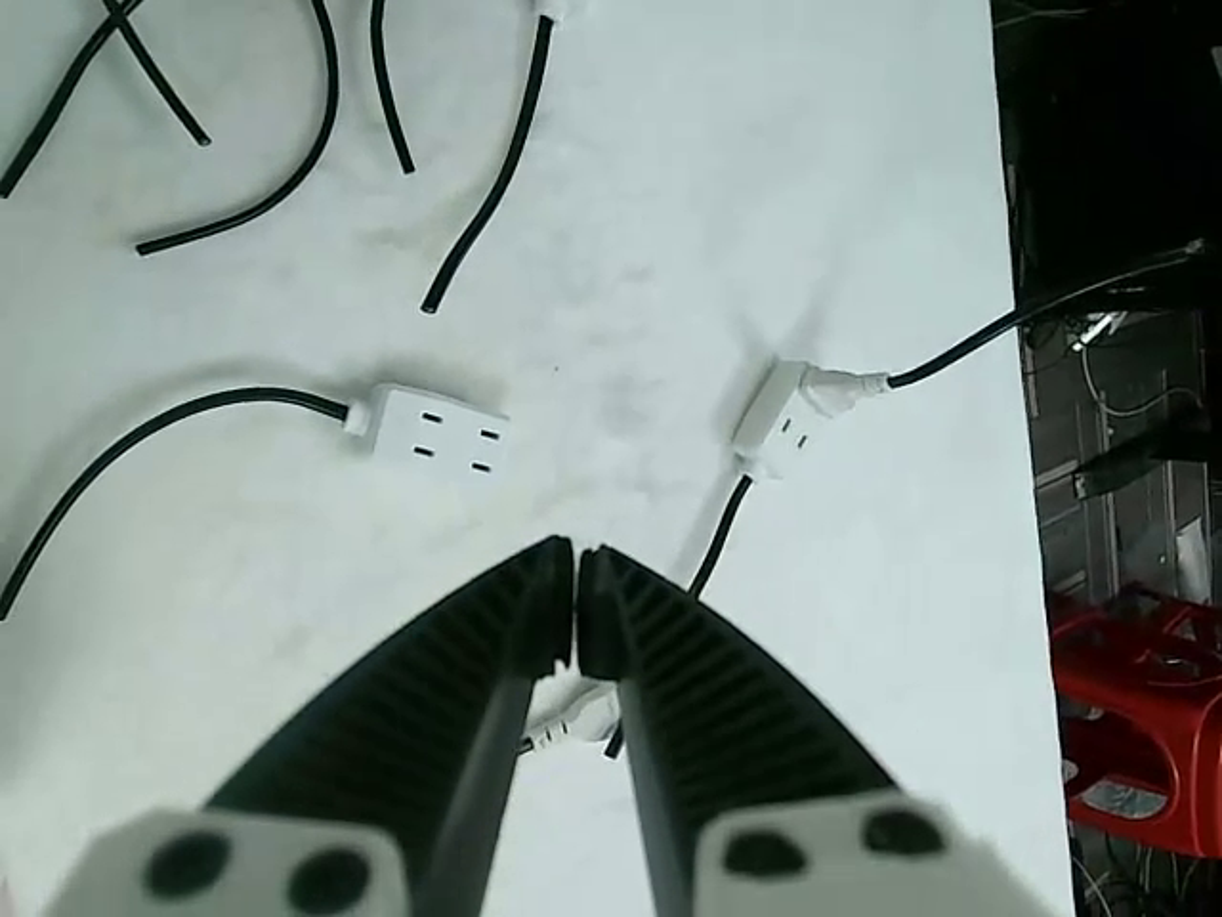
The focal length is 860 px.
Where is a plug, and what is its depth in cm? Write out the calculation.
Position in the image: (799, 396)
Edge pixels: (772, 371), (818, 427)
Apparent size = √((818 − 772)² + (427 − 371)²) = 72 px
Physical size ≈ 3.0 cm
Depth = focal length × physical size ÷ apparent size = 860 × 3.0 ÷ 72 = 35.8 cm
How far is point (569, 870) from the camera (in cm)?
35.6
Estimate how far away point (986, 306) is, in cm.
43.1
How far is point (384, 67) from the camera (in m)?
0.286
